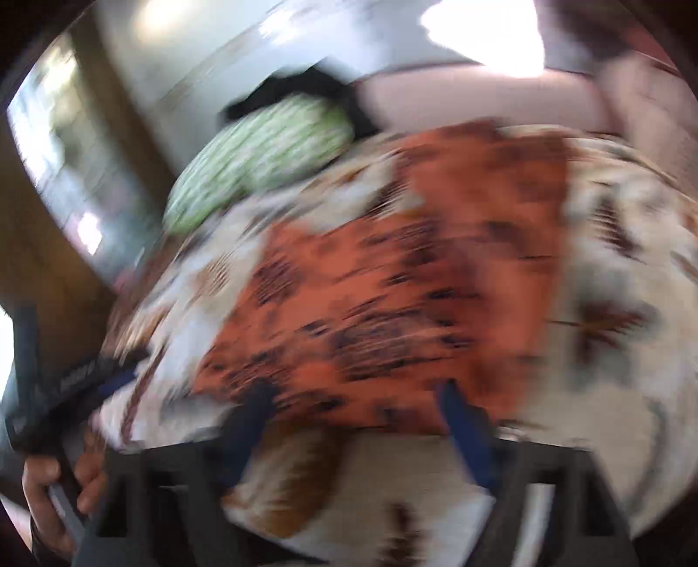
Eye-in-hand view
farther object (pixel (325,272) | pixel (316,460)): pixel (325,272)
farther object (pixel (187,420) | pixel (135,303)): pixel (135,303)
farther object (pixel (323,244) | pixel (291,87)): pixel (291,87)
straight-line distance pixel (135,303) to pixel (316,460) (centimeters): 57.5
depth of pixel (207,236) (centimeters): 53.6
